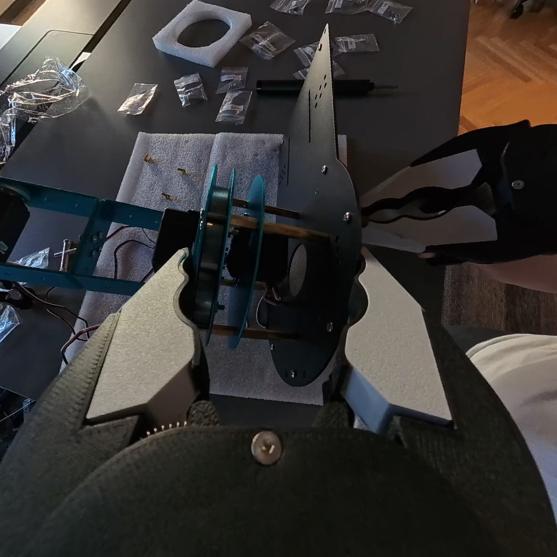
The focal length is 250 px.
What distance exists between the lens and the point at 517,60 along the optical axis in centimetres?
173.2

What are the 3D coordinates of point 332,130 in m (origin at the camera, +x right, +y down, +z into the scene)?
(0.033, -0.092, 0.154)

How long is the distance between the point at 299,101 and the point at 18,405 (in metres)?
1.81

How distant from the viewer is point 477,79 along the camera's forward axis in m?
1.70

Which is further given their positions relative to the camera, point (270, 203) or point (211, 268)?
point (270, 203)

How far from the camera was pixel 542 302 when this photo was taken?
1.25 metres

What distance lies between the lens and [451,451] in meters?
0.06

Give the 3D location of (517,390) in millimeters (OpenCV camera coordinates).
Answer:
(201, 93, 222)

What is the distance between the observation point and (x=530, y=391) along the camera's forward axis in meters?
0.22

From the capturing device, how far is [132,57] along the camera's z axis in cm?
39.7

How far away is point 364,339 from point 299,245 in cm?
10.9

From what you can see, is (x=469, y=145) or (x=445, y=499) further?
(x=469, y=145)

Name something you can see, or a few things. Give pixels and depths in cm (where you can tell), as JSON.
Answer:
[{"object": "black base plate", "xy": [316, 176], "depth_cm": 17.2}, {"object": "foam square ring", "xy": [201, 32]}, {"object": "black screwdriver", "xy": [280, 86], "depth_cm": 34.2}, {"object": "white foam sheet", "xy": [174, 157], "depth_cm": 32.7}]

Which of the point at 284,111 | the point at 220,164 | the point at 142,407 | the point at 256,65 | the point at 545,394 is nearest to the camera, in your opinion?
the point at 142,407

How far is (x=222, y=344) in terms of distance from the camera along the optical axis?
0.827 ft

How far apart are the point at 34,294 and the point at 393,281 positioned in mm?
357

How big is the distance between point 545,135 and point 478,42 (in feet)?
8.68

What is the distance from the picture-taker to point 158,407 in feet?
0.21
